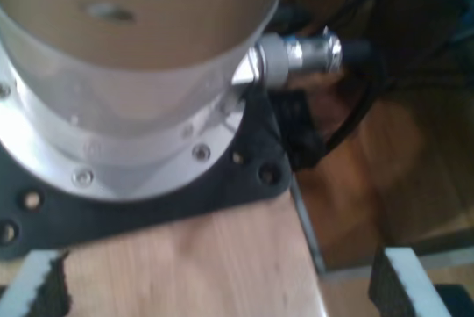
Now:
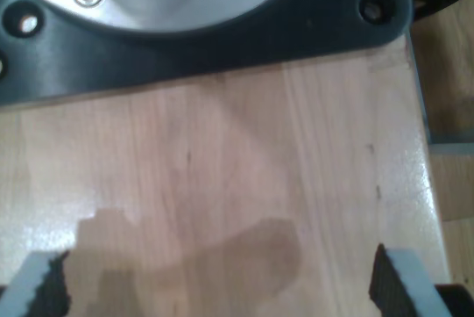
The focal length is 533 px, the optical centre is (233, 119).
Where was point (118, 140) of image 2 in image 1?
[99, 279]
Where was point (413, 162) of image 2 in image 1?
[305, 274]
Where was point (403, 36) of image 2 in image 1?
[288, 190]
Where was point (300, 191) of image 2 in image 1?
[232, 304]
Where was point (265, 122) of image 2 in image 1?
[203, 256]
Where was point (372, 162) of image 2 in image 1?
[278, 277]
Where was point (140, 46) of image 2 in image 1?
[120, 209]
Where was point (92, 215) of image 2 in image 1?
out of view
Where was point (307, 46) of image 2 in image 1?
[228, 200]
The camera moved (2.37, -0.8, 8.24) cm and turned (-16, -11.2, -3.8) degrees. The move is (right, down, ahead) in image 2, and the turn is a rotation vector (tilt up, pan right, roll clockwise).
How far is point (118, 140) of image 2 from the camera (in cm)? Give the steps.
Same point in image 1: (99, 279)
Lens distortion: small
Corrected for the turn = (99, 279) rotated by (16, 11.2, 3.8) degrees = (205, 118)
Parallax in x = 205 - 118 = 87 px
Pixels from centre = 205 - 233 = -28 px
Depth = (focal length × move right - pixels from centre × move ahead) / parallax = (533 × 2.37 - (-28) × 8.24) / 87 = (1263.21 - (-230.72)) / 87 = 1493.93 / 87 = 17.2 cm
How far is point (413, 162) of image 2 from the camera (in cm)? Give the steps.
Same point in image 1: (305, 274)
Lens distortion: small
Corrected for the turn = (305, 274) rotated by (16, 11.2, 3.8) degrees = (405, 132)
Parallax in y = 132 - 162 = -30 px
Pixels from centre = 132 - 119 = 13 px
Depth = (focal length × move down - pixels from centre × move ahead) / parallax = (533 × (-0.8) - 13 × 8.24) / (-30) = (-426.4 - 107.12) / (-30) = -533.52 / (-30) = 17.8 cm
